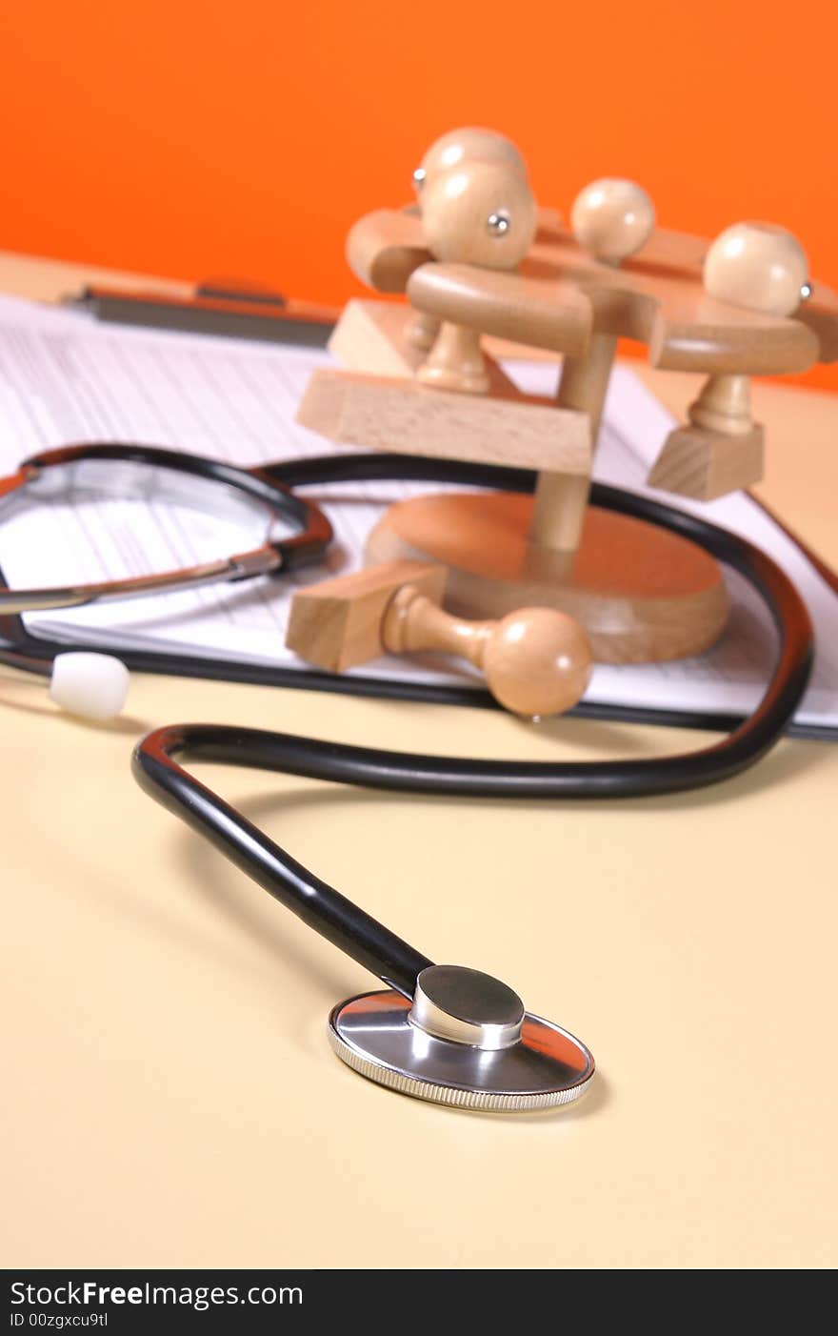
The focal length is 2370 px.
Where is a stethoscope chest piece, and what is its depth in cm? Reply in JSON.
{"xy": [462, 1045], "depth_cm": 44.5}
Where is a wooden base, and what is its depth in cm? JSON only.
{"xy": [598, 589], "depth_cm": 63.9}
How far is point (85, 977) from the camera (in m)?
0.457
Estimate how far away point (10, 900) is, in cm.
47.8
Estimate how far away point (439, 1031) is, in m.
0.445
